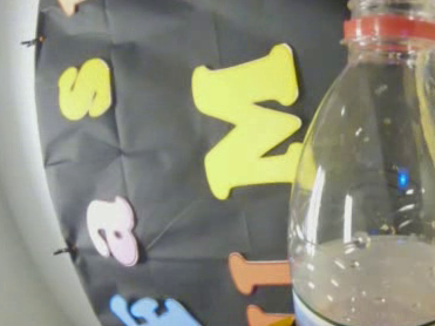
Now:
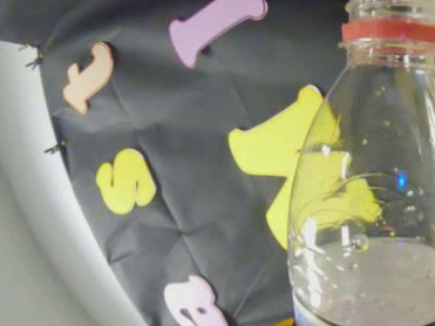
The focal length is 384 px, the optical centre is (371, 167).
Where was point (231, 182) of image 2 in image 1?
[183, 115]
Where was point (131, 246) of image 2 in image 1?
[71, 154]
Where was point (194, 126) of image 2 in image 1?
[165, 53]
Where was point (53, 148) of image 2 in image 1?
[30, 41]
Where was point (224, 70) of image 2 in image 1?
[211, 9]
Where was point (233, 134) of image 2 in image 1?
[199, 70]
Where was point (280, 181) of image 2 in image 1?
[228, 127]
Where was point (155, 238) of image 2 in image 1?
[95, 152]
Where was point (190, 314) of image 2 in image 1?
[106, 236]
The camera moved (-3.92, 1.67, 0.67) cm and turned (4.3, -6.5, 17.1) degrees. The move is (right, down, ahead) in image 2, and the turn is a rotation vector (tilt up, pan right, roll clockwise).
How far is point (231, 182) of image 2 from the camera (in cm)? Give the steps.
In image 1: (183, 115)
Lens distortion: too large to triangulate
Estimated depth ≈ 91.6 cm
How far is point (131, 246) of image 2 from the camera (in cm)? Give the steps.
In image 1: (71, 154)
Lens distortion: too large to triangulate
Estimated depth ≈ 107.3 cm
